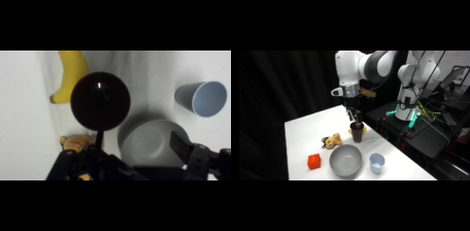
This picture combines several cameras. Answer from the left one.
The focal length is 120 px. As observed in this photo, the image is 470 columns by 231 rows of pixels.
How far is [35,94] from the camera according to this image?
307 millimetres

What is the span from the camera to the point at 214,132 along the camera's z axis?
38.8 cm

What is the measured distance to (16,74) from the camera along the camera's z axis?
292mm

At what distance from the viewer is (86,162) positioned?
0.327 ft

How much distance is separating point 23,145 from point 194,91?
0.444 metres

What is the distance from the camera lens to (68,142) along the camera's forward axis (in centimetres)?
30.4

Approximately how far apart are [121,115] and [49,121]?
214mm

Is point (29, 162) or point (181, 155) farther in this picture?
point (29, 162)

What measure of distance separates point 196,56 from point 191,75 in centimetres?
4.9

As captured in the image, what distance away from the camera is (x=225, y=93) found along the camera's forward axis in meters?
0.261

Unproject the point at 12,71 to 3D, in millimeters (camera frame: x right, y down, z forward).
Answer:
(-239, -106, 290)

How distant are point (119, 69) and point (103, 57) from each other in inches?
1.85

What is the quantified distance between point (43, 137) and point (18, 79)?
155mm

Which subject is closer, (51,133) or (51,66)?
(51,66)

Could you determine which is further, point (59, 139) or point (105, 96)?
point (59, 139)

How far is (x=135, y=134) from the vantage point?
1.166 ft

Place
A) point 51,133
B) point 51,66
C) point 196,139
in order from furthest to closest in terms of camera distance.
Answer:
point 196,139
point 51,133
point 51,66

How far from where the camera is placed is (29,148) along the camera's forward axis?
342mm

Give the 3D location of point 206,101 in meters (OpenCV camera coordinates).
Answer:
(0.220, -0.038, 0.302)

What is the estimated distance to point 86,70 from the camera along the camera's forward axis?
276 millimetres

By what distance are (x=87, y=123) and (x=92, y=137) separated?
14.1cm

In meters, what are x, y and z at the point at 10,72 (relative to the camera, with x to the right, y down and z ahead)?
(-0.244, -0.103, 0.290)

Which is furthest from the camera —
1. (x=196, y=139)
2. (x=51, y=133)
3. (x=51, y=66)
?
(x=196, y=139)
